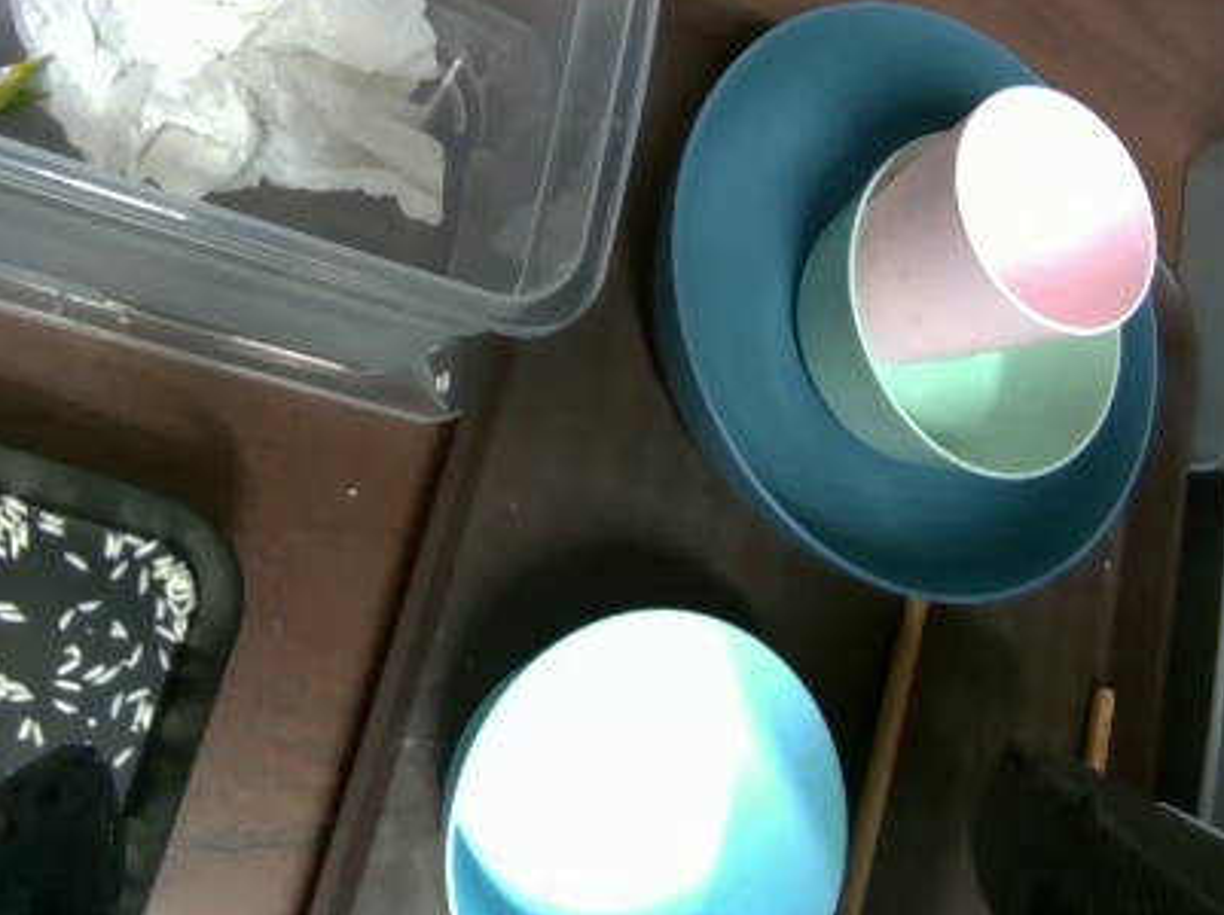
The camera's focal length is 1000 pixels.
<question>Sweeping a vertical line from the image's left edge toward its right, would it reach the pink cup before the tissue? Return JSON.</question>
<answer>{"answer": "no"}</answer>
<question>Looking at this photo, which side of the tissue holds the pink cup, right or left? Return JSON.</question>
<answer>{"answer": "right"}</answer>
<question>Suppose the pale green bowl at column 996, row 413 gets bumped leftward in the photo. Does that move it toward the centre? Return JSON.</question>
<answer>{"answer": "yes"}</answer>
